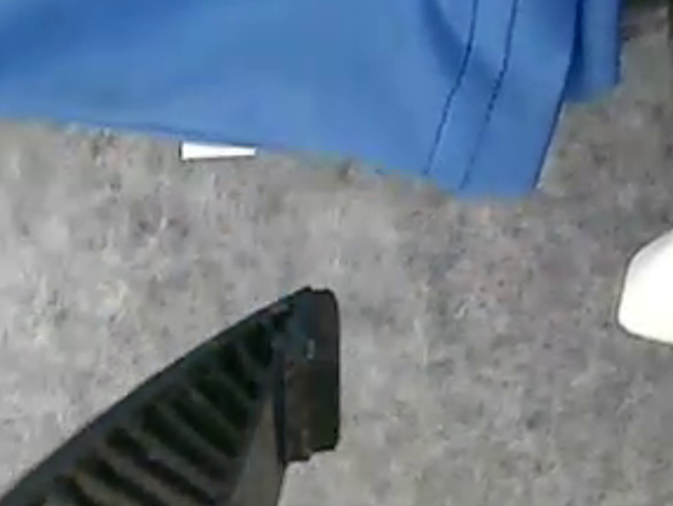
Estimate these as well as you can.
How much distance separates the camera from pixel (554, 434) (centimeters)? Just the number.
24.6

How much distance separates the camera from pixel (17, 125) (centimeters)? Just the number.
22.0

How much distance separates the camera from pixel (227, 309) (centimeters)? Just the number.
23.6

How much distance separates the camera from pixel (1, 187) (centimeters)? Just the number.
22.6

